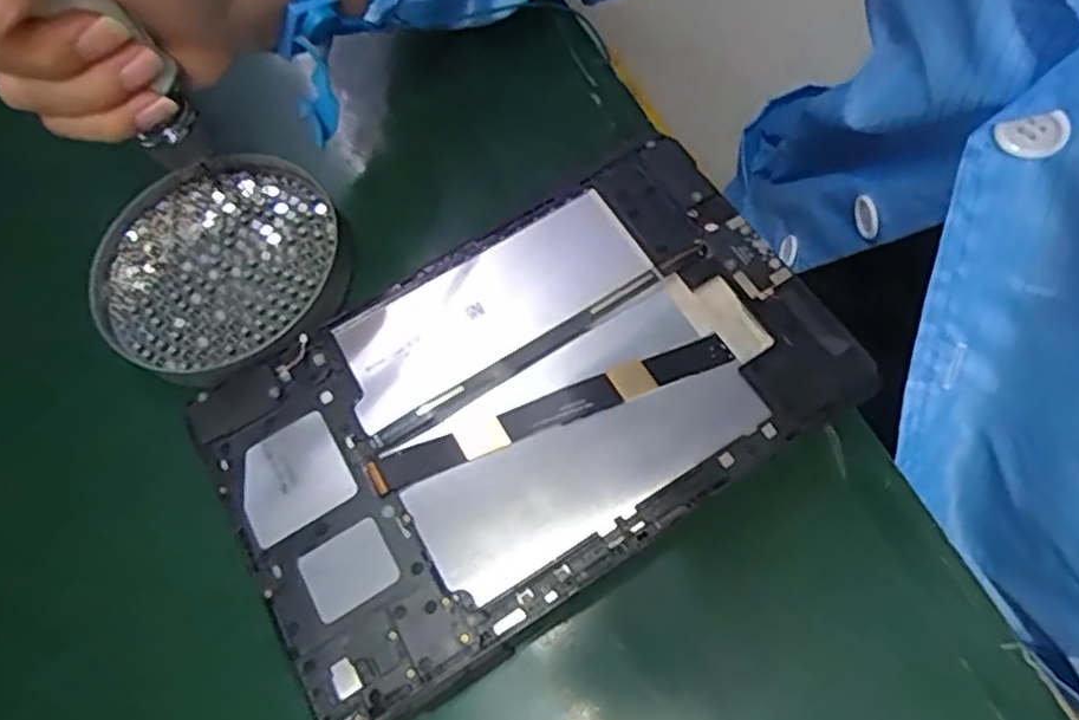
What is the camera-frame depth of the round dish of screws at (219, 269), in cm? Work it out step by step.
Opposite edges: (89, 272), (351, 272)
True span across the line of sight ≈ 12.3 cm
Span in pixels = 351 - 89 = 262 px
Focal length ≈ 760 px
Depth = focal length · true span / span in pixels = 760 · 12.3 / 262 = 35.7 cm
